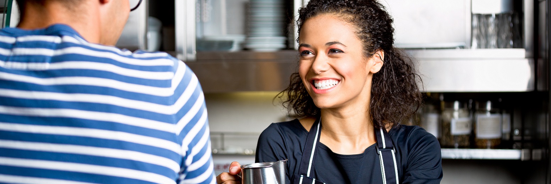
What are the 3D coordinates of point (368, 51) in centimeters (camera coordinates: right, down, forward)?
(24, -10, 114)

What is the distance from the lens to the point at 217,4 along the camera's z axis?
2.01m

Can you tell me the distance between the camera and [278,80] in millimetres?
1813

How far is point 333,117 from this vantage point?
1163 mm

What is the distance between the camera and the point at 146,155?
509 millimetres

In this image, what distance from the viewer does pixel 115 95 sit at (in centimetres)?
49

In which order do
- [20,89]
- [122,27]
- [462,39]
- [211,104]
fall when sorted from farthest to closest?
1. [211,104]
2. [462,39]
3. [122,27]
4. [20,89]

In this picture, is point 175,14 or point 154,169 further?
point 175,14

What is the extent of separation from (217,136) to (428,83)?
1.06 m

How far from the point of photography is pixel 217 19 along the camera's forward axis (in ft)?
6.60

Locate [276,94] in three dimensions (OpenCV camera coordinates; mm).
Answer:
(4, 12, 2232)

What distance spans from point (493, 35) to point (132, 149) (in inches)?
68.3

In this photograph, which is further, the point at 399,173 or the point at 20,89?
the point at 399,173

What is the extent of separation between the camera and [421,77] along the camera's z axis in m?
1.76

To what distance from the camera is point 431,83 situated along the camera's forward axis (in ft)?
5.79

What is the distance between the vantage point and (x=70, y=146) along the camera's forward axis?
49cm

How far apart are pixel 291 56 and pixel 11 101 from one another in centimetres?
137

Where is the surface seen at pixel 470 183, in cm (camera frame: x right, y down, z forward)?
(98, 46, 222)

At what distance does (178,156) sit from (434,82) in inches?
56.9

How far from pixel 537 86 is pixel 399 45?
0.54 meters

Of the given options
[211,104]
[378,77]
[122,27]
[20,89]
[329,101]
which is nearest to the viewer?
[20,89]

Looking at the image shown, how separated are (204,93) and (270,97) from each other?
34 centimetres

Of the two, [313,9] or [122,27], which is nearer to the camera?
[122,27]
